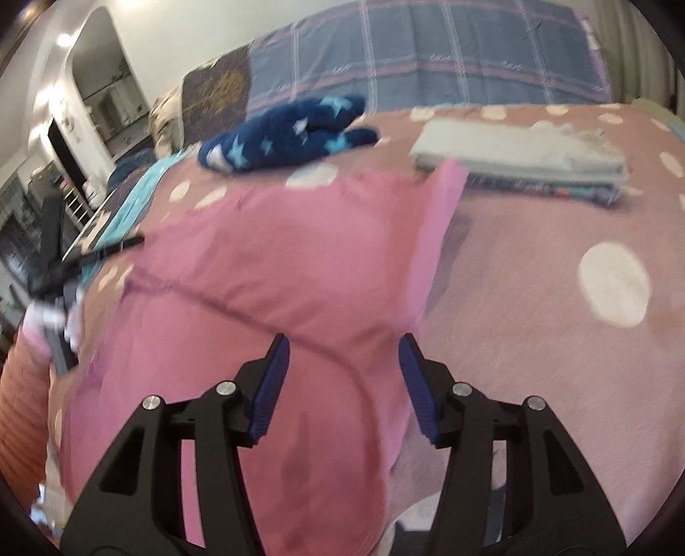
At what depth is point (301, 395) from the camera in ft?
0.464

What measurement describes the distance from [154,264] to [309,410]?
306 mm

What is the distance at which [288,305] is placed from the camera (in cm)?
19.3

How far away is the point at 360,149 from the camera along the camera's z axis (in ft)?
1.170

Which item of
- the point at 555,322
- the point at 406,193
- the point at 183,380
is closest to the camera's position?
the point at 555,322

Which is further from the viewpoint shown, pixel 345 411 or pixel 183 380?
pixel 183 380

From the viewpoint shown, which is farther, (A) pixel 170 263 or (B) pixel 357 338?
(A) pixel 170 263

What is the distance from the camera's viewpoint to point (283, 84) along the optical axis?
2.756ft

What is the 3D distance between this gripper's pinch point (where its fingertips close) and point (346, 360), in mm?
26

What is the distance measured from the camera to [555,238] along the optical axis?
6.01 inches

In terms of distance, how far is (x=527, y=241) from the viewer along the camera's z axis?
163mm

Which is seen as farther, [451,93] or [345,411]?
[451,93]

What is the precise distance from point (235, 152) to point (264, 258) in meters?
0.262

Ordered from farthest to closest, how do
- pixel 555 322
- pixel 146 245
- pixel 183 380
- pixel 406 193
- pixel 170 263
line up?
pixel 146 245, pixel 170 263, pixel 406 193, pixel 183 380, pixel 555 322

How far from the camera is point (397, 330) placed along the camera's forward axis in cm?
15.0

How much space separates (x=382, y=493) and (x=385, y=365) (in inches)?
2.87

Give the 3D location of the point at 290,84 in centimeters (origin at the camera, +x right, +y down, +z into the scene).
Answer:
(-20.3, -73.3, 82.7)

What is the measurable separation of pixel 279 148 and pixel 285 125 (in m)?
0.033

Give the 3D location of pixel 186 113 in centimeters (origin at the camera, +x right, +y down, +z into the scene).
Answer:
(-81.4, -81.7, 100.6)

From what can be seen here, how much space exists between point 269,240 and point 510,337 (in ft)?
0.738

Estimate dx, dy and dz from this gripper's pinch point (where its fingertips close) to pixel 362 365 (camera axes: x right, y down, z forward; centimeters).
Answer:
(1.0, 1.7, 1.5)

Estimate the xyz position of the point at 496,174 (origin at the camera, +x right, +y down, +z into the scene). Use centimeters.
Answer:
(14.0, -8.9, 20.0)

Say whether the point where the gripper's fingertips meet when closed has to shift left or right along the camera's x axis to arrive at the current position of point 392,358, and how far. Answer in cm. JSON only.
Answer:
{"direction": "right", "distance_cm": 2.7}

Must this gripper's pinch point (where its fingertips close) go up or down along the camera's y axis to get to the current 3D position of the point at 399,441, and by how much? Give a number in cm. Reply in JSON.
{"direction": "down", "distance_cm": 4.9}

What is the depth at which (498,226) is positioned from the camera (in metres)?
0.182

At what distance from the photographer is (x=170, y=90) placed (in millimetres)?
1093

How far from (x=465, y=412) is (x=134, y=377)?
10.84 inches
